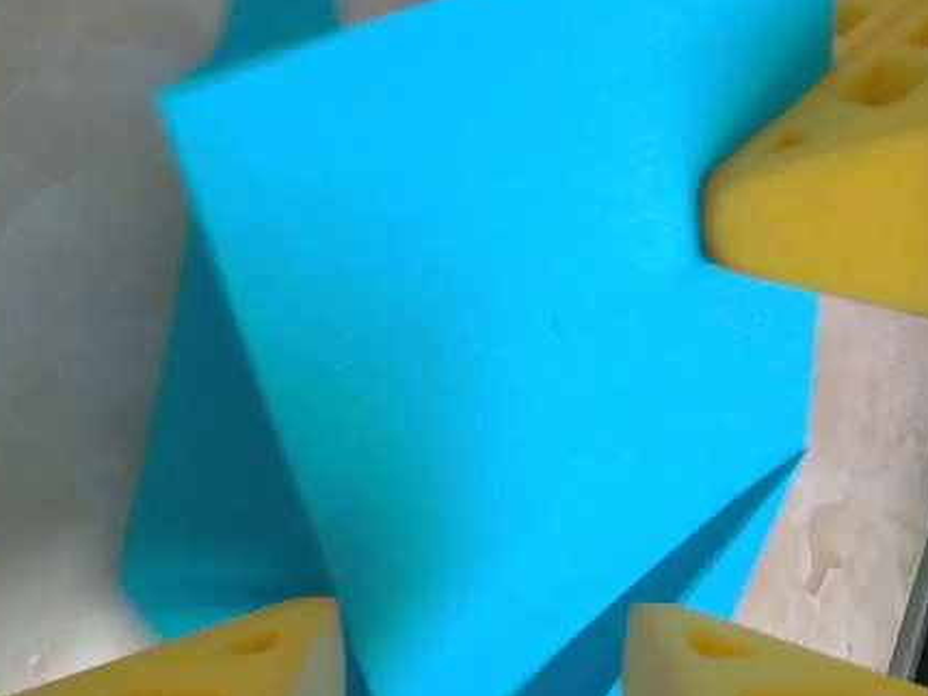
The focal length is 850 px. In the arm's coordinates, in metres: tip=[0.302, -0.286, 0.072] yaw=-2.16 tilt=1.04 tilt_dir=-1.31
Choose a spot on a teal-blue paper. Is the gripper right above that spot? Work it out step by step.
Teal-blue paper: at (522, 392)
Spot straight below the gripper: (403, 636)
Error right in the picture ≈ 0.008 m
Error up in the picture ≈ 0.029 m
Picture right, in the arm's axes = (cos(yaw), sin(yaw)) = (cos(-2.16), sin(-2.16)) = (-0.556, -0.831)
Picture up, in the arm's axes = (-sin(yaw), cos(yaw)) = (0.831, -0.556)
Move = error right · picture right + error up · picture up = 0.008 · (-0.556, -0.831) + 0.029 · (0.831, -0.556) = (0.020, -0.023) m
New position = tip + move = (0.302, -0.286) + (0.020, -0.023) = (0.322, -0.309) m
Length of the move = √(0.020² + (-0.023)²) = 0.030 m
Lined up (within 0.02 m)? 0.030 ≥ 0.02, so no
